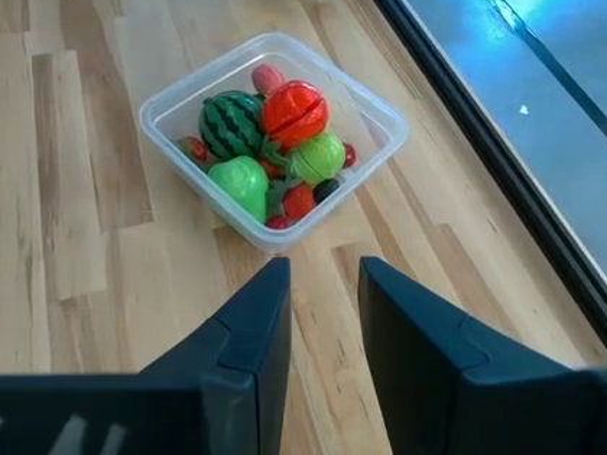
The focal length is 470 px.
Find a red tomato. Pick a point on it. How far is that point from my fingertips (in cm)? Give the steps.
Where the fingertips would meet: at (325, 277), depth ≈ 10.9 cm
Red tomato: at (295, 113), depth ≈ 37.5 cm
Ahead = object depth - fingertip depth = 37.5 - 10.9 = 26.6 cm
Right of the fingertips ≈ 0.2 cm
Down from the fingertips ≈ -8.6 cm
Distance = √(ahead² + right² + down²) = √(26.6² + 0.2² + (-8.6)²) = 28.0 cm
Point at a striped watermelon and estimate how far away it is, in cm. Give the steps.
Position in the image: (230, 116)
Edges: (199, 128), (258, 122)
Span in pixels = √((258 - 199)² + (128 - 122)²) = 59 px
Real span ≈ 5.2 cm
Depth = focal length · real span / span in pixels = 470 · 5.2 / 59 = 41.4 cm
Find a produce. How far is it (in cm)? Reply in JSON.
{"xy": [237, 174], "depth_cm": 37.3}
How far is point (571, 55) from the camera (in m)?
2.175
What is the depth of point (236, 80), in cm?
43.8
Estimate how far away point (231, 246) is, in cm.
39.2
